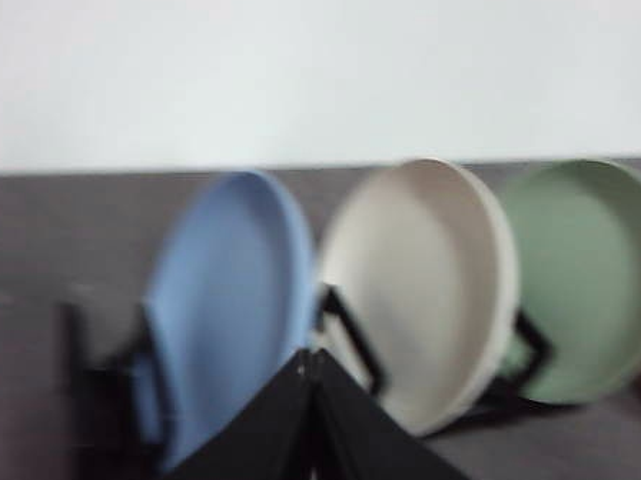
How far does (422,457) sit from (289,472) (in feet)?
0.069

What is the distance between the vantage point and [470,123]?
0.872 metres

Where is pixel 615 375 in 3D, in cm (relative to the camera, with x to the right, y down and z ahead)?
(21.3, 9.8, 47.4)

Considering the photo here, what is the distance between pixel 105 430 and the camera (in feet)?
1.401

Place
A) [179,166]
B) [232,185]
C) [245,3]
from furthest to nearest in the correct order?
[179,166]
[245,3]
[232,185]

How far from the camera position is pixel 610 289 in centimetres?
50.4

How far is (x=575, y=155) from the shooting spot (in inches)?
38.13

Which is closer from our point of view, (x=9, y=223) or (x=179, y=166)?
(x=9, y=223)

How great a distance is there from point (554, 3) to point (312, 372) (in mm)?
811

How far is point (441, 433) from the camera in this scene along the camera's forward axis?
0.506 metres

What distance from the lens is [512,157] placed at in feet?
3.043

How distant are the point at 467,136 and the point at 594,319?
42.5cm

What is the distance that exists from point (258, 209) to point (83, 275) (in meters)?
0.235

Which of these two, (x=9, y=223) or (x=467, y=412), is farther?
(x=9, y=223)

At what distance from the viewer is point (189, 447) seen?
1.373 ft

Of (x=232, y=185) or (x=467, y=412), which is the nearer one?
(x=232, y=185)

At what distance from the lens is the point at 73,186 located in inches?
27.56

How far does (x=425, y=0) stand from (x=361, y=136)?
17.6 cm

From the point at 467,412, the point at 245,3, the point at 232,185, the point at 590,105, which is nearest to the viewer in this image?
the point at 232,185

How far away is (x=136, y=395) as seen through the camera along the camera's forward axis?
0.456 meters

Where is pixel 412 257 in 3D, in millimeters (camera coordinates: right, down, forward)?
(71, 14, 503)

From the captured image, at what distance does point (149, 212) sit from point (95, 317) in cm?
17.0

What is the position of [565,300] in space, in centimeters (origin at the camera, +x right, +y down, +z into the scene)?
(19.9, 4.9, 53.1)
